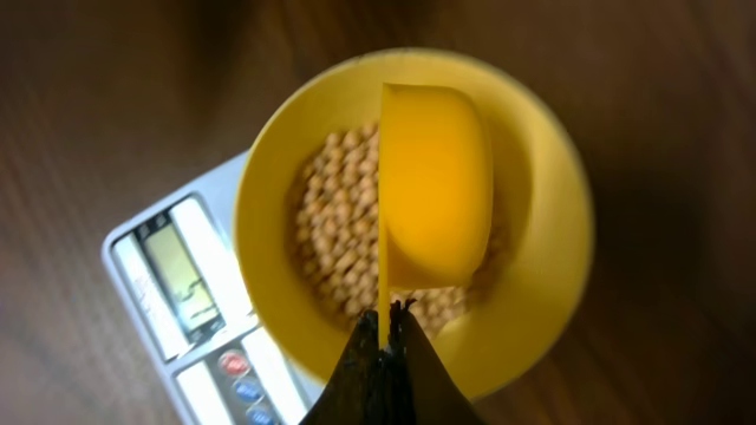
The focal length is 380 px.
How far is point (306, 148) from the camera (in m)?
0.145
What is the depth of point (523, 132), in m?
0.136
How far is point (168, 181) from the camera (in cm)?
20.6
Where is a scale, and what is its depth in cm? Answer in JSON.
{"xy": [232, 381], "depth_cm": 18.4}
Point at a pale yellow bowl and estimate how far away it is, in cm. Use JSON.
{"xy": [494, 341], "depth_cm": 13.7}
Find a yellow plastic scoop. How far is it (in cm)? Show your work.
Position in the image: (437, 167)
Endpoints: (380, 214), (490, 215)
Apparent size = √((490 − 380)² + (215 − 214)²) = 110 px
Physical size ≈ 2.8 cm
Depth = focal length × physical size / apparent size = 380 × 2.8 / 110 = 9.7 cm
